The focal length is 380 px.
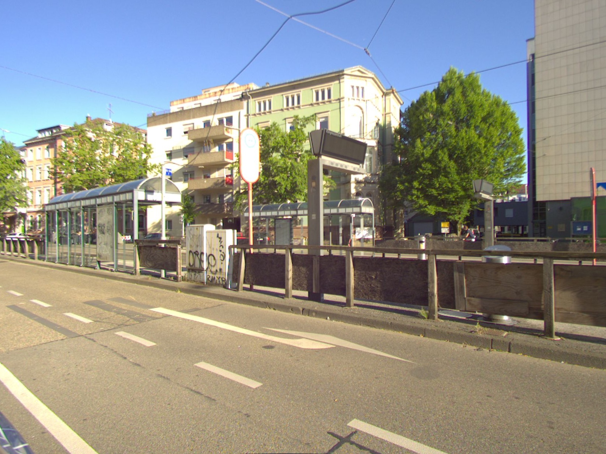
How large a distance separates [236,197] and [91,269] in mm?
21346

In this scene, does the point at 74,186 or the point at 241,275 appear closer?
the point at 241,275

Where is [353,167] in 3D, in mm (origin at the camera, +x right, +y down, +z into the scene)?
(1049, -1227, 7973)

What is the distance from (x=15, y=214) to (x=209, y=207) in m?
41.7

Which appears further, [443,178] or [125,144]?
[125,144]

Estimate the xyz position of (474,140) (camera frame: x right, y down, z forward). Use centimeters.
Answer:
(1253, -617, 2818)

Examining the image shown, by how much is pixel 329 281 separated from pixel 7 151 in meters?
66.2

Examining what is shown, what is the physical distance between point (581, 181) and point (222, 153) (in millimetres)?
32938

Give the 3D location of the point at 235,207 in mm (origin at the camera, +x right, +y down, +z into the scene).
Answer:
(-7416, -2079, 40957)

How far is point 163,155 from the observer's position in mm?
45867

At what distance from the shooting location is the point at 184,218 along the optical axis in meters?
38.1

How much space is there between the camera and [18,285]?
10.5 m

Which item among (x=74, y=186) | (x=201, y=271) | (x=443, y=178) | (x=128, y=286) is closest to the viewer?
(x=201, y=271)

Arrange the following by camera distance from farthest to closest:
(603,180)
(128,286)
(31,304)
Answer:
(603,180)
(128,286)
(31,304)

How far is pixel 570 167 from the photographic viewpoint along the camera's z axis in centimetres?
3298

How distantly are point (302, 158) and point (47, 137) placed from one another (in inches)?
1892

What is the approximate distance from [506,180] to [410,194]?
8.38 m

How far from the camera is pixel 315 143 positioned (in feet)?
23.8

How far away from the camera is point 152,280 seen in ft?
33.8

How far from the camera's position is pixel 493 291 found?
5.13 metres

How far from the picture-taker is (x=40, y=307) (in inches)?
285

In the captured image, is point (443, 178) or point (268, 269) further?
point (443, 178)

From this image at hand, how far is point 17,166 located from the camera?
5548 centimetres
